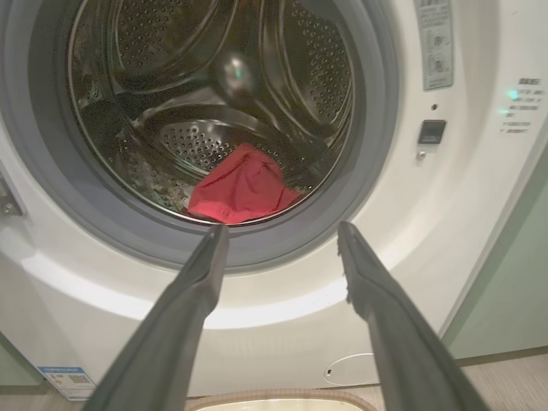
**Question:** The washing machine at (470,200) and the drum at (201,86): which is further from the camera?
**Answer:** The drum is the more distant one.

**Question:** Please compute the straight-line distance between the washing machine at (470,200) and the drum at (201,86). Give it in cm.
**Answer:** I get 49.5 centimetres.

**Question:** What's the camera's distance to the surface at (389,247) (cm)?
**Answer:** Close to 31.1 centimetres.

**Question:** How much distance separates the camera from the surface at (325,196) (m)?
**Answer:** Close to 0.307 metres.

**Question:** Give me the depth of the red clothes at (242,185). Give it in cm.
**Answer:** Maybe 43.4 centimetres.

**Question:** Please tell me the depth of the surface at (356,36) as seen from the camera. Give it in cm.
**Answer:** It's roughly 19.9 centimetres from the lens.

